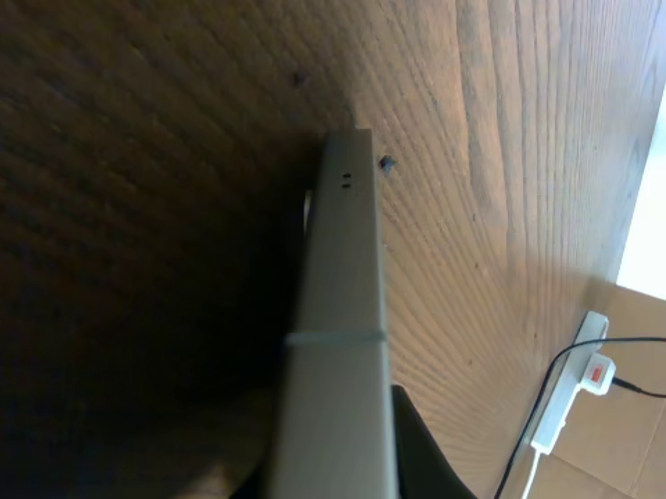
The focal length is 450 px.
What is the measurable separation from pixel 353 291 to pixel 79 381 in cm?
3.7

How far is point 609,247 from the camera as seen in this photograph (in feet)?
1.917

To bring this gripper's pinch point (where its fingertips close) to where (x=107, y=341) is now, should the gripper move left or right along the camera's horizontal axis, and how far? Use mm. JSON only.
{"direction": "left", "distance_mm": 35}

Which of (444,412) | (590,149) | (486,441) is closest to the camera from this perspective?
(444,412)

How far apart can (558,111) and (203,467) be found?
18.5cm

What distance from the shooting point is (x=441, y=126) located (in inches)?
4.35

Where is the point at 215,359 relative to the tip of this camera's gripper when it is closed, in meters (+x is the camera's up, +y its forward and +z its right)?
(0.015, -0.018, -0.025)

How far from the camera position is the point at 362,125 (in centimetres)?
8.6

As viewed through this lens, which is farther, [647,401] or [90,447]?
[647,401]

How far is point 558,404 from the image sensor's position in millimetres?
572

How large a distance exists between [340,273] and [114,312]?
0.098 ft

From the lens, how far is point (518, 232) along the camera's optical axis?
0.199 metres

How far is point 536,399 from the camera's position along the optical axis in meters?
0.493

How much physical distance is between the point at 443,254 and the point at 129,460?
99mm

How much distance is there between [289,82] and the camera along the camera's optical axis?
2.72 inches

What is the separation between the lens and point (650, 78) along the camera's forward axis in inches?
14.53

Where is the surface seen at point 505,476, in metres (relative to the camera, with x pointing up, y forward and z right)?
(-0.250, 0.482, 0.191)

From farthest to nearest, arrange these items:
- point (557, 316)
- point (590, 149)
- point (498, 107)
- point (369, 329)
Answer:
point (557, 316), point (590, 149), point (498, 107), point (369, 329)

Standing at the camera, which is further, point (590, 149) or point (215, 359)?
point (590, 149)

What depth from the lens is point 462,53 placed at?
0.107 m

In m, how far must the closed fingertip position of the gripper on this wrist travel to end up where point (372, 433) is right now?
0.049

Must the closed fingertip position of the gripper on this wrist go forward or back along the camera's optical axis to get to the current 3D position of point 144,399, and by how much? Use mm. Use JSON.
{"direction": "back", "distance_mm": 26}

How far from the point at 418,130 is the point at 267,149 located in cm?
4.6

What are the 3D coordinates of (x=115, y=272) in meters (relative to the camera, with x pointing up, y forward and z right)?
(-0.003, 0.058, -0.027)

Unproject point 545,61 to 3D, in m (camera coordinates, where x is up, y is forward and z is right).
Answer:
(0.067, 0.154, 0.075)
